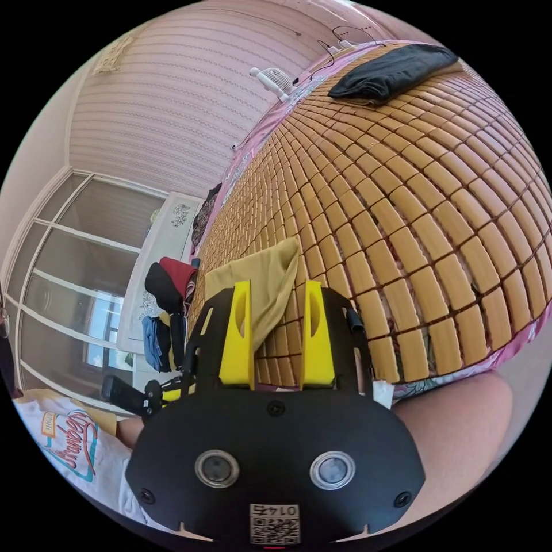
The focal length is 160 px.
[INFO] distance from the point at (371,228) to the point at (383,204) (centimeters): 2.7
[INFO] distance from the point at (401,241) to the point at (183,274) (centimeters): 91.7
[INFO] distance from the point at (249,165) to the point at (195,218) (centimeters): 101.9
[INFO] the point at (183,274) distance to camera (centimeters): 79.3
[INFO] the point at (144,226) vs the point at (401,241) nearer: point at (401,241)
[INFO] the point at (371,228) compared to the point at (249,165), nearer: point at (371,228)
